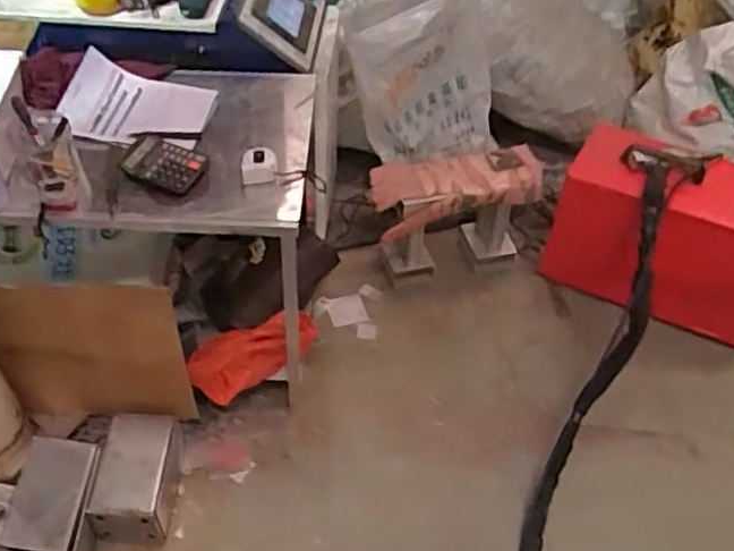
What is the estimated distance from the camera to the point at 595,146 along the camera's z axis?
5.733ft

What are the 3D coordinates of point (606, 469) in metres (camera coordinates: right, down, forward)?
(0.518, 0.426, 1.590)

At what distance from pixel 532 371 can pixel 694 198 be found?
0.515 meters

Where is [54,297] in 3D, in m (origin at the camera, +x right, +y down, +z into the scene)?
(-0.624, 0.045, 1.408)

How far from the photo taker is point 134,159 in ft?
4.114

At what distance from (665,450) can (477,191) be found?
71.2 cm

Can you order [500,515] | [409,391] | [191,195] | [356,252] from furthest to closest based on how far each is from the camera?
[356,252] > [409,391] > [500,515] > [191,195]

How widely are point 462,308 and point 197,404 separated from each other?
756 millimetres

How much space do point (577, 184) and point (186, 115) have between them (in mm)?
851

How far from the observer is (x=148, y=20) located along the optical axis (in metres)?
1.451

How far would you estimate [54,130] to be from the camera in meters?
1.251

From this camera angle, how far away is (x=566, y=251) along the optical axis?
1817 mm

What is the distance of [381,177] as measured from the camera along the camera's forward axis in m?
1.745

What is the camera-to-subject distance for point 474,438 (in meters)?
1.557

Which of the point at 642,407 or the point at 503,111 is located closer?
the point at 642,407

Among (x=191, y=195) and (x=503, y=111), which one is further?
(x=503, y=111)

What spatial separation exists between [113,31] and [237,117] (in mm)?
335

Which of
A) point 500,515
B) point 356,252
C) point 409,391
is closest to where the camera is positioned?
point 500,515

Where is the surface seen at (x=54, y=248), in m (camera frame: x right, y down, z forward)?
(-0.652, -0.054, 1.478)

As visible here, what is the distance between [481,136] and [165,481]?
3.765 ft

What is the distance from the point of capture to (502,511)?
1453 millimetres

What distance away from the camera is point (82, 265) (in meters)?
1.506

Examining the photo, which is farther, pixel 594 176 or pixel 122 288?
pixel 594 176
